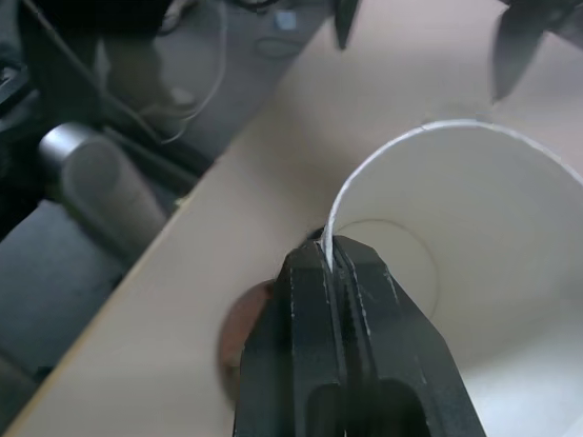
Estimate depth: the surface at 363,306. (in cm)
6.6

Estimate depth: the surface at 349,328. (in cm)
6.6

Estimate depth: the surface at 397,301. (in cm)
6.7

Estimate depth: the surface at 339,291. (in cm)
7.3

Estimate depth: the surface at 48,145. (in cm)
41.2

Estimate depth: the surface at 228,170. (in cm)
34.9

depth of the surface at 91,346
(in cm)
26.8

